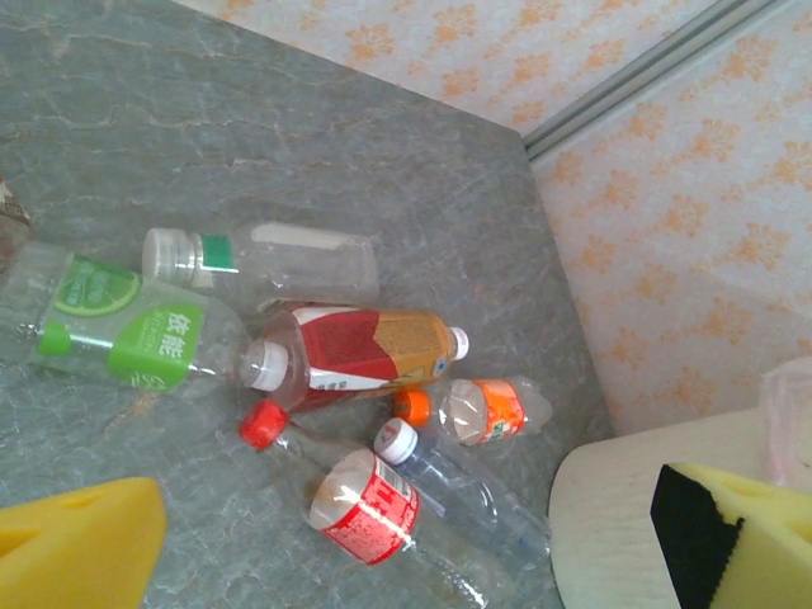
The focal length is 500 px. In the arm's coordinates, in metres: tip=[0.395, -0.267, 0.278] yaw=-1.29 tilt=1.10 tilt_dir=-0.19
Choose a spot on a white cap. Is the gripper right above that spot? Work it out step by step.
White cap: pixel (396, 440)
Going straight down, the gripper lands at: (96, 530)
Offset right in the image ≈ 0.177 m
Offset up in the image ≈ 0.065 m
Image right, in the arm's axes = (cos(yaw), sin(yaw)) = (cos(-1.29), sin(-1.29)) = (0.277, -0.961)
Image up, in the arm's axes = (-sin(yaw), cos(yaw)) = (0.961, 0.277)
Move = offset right × image right + offset up × image up = 0.177 × (0.277, -0.961) + 0.065 × (0.961, 0.277) = (0.111, -0.152) m
Target = tip + move = (0.395, -0.267) + (0.111, -0.152) = (0.506, -0.419) m
Length of the move = √(0.111² + (-0.152)²) = 0.188 m
Lined up (within 0.02 m)? 0.188 ≥ 0.02, so no
